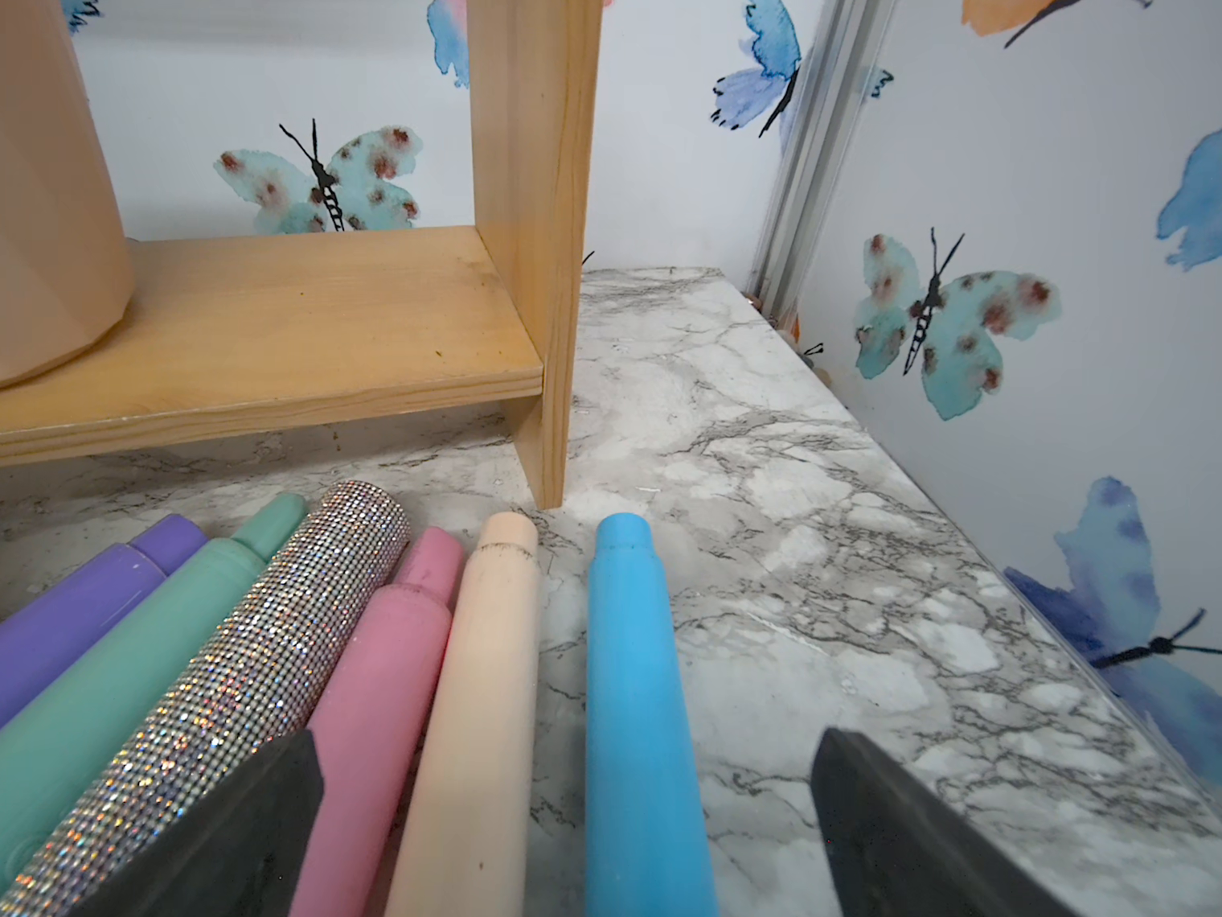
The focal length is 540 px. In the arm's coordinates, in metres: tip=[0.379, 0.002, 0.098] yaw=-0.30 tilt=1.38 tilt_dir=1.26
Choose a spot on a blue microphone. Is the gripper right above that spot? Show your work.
Blue microphone: at (636, 691)
Where the gripper would land: (534, 902)
Error right in the image: about 0.031 m
Error up in the image: about 0.049 m
Image right, in the arm's axes = (cos(yaw), sin(yaw)) = (cos(-0.30), sin(-0.30)) = (0.955, -0.296)
Image up, in the arm's axes = (-sin(yaw), cos(yaw)) = (0.296, 0.955)
Move = error right * image right + error up * image up = 0.031 * (0.955, -0.296) + 0.049 * (0.296, 0.955) = (0.044, 0.038) m
New position = tip + move = (0.379, 0.002) + (0.044, 0.038) = (0.423, 0.040) m
Length of the move = sqrt(0.044^2 + 0.038^2) = 0.058 m
Lined up (within 0.02 m)? 0.058 >= 0.02, so no
